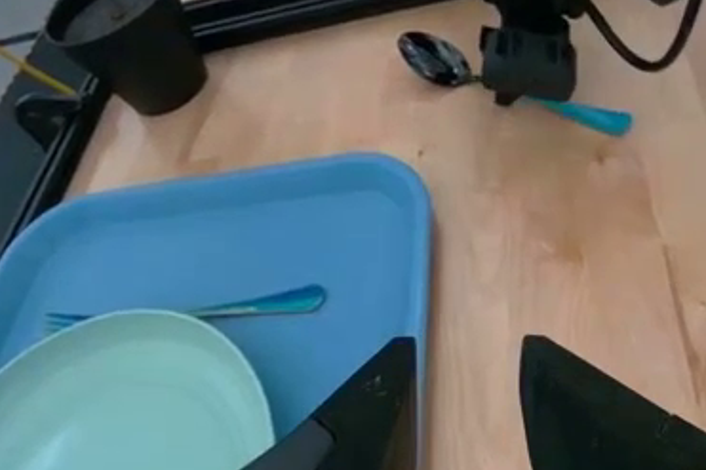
Operator: Does the extended centerline of the gripper come within 1.2 inches of the spoon @ column 434, row 58?
Robot: no
Operator: How far off are the gripper fingertips from the plate @ column 122, row 411 (inches)? Tell me briefly.
Robot: Approximately 14.3 inches.
Operator: camera to the fork @ column 303, row 299 distance pls
(in inches) Tell me briefly.
Robot: The depth is 16.3 inches.
Operator: Is the closest approach of the TCP's axis to the fork @ column 303, row 299 within 2 inches?
Robot: no
Operator: How much does the wrist need to advance for the fingertips to be even with the spoon @ column 434, row 58 (inches)? Tell me briefly.
Robot: That'd be 16.7 inches.
